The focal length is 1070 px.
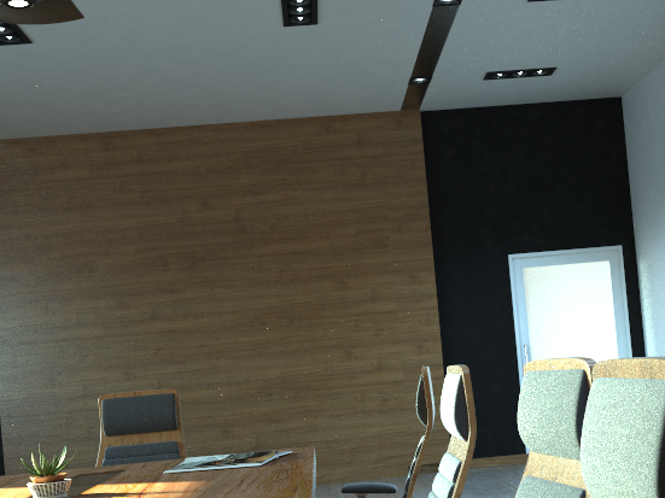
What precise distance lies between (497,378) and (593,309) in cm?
123

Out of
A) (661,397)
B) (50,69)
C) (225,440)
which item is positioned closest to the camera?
(661,397)

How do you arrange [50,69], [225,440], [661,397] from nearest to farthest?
[661,397] < [50,69] < [225,440]

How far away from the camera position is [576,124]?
11166 mm

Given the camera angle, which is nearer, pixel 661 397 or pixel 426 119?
pixel 661 397

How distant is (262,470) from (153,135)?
7.55 m

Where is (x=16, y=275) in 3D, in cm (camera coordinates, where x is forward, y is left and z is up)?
(1081, 312, -28)

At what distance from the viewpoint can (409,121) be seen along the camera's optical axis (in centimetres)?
1104

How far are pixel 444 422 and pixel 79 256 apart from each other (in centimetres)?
824

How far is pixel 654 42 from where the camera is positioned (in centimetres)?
932

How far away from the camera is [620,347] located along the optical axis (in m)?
10.9

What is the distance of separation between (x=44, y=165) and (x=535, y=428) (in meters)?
9.35

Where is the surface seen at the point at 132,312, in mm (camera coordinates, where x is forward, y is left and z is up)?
(10790, 1994, -646)

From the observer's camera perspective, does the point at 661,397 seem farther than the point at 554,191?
No

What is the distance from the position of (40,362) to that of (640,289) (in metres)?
6.13

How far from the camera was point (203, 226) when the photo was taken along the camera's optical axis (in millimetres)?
10899

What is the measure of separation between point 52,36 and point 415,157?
13.7 feet

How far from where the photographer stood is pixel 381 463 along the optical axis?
34.9 ft

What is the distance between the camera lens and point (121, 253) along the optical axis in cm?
1085

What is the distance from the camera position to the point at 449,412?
296 centimetres

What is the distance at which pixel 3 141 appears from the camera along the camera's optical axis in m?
11.0

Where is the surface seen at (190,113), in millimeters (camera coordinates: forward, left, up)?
(10539, 1359, 1283)

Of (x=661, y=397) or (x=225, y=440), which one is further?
(x=225, y=440)
